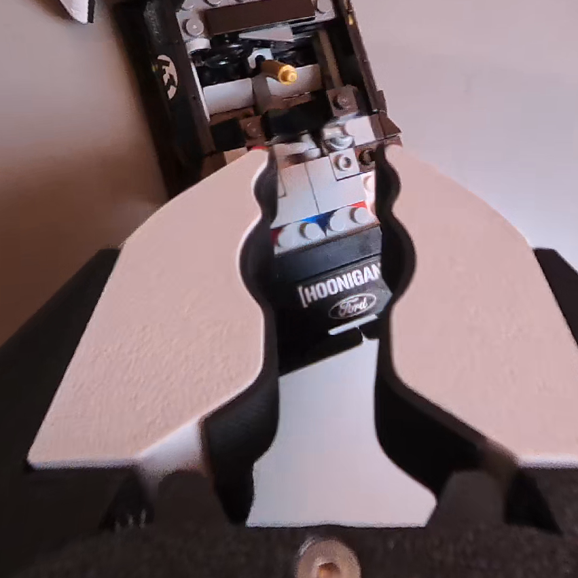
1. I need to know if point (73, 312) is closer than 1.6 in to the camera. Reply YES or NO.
NO
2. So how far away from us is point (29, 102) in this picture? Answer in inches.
Approximately 6 in.
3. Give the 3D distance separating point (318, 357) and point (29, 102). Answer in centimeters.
11 cm or so.
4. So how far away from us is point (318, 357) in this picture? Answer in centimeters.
That's 16 cm.
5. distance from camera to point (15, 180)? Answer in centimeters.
Approximately 16 cm.
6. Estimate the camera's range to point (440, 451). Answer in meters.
Close to 0.07 m.
